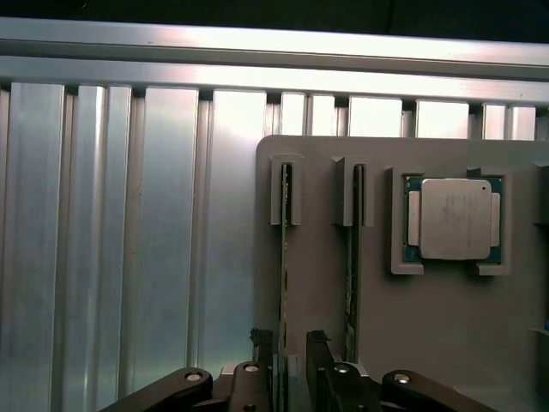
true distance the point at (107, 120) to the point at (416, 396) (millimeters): 202
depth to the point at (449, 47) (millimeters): 199
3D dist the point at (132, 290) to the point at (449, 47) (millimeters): 236
